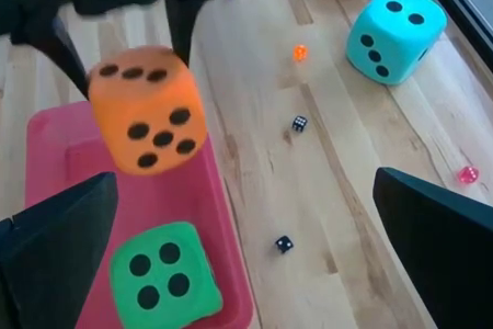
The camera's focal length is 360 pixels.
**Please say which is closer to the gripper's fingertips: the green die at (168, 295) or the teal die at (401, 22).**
the green die

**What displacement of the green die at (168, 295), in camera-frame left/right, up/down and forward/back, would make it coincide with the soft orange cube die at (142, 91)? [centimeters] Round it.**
left 2 cm / up 16 cm / back 2 cm

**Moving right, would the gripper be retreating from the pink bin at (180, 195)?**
yes

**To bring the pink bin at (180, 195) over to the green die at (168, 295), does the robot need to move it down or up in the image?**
down

